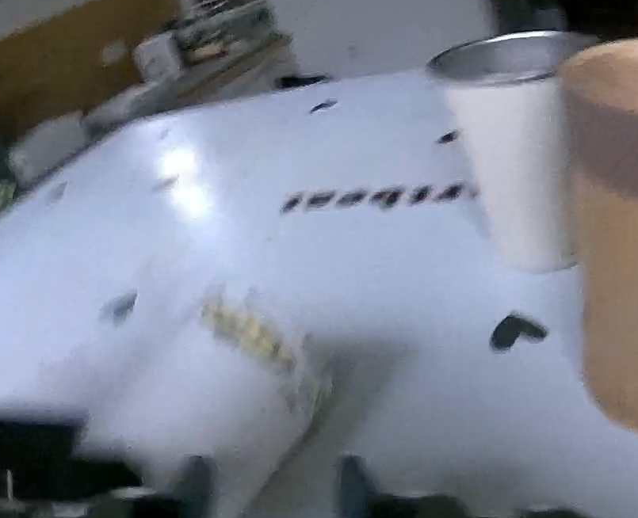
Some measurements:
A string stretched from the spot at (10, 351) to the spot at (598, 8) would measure 466.4 cm.
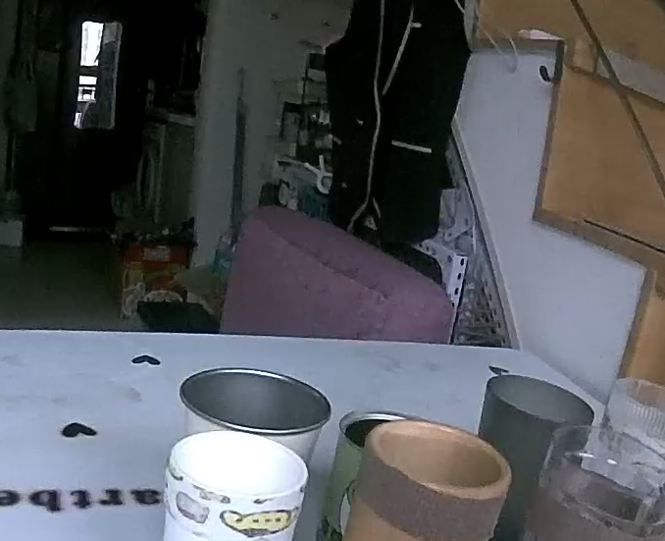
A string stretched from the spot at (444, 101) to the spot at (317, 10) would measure 169.9 cm.
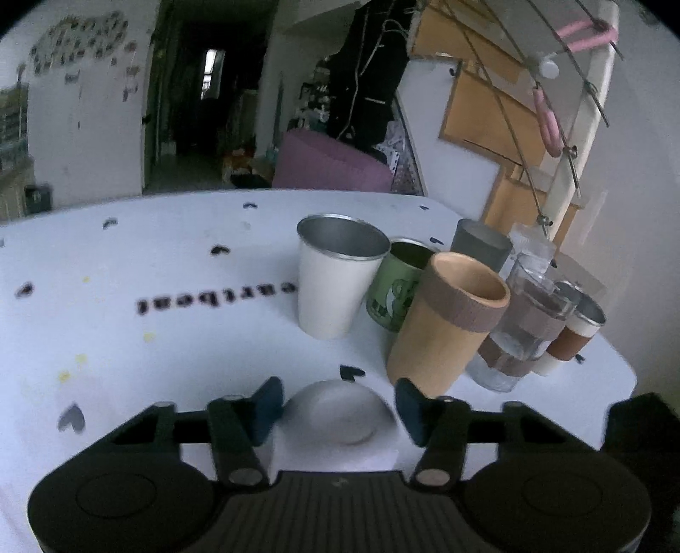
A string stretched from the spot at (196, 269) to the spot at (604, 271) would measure 122.3 cm.
